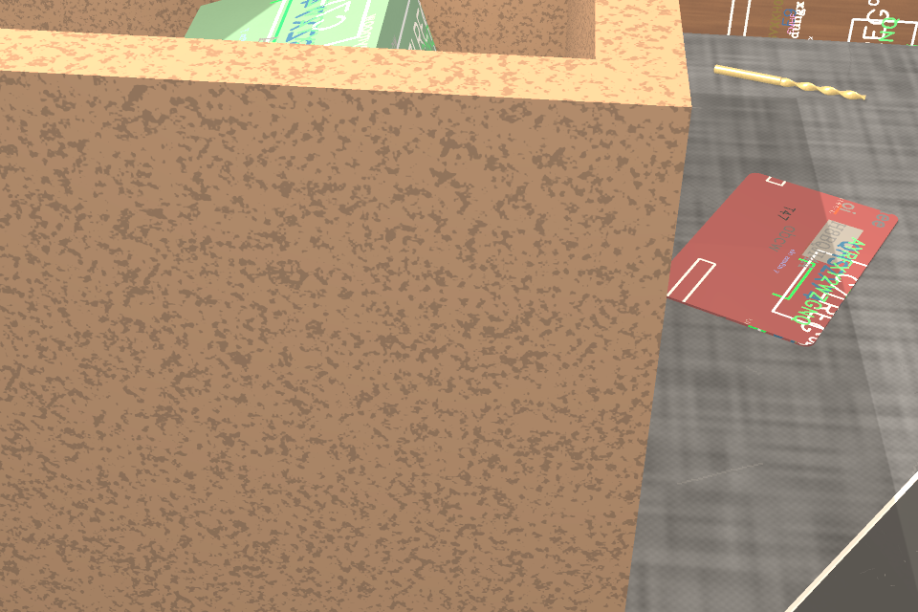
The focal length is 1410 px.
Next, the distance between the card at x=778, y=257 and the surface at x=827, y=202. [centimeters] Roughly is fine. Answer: around 4 cm
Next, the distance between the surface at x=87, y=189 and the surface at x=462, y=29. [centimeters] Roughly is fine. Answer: around 27 cm
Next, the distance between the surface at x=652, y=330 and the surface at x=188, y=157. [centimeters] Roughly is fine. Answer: around 7 cm
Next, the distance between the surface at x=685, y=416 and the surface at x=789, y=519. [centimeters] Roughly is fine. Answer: around 5 cm
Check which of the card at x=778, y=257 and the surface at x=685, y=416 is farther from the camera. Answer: the card at x=778, y=257
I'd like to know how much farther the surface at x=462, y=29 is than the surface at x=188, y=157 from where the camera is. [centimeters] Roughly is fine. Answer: around 25 cm
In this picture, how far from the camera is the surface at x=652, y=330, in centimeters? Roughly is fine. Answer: around 20 cm
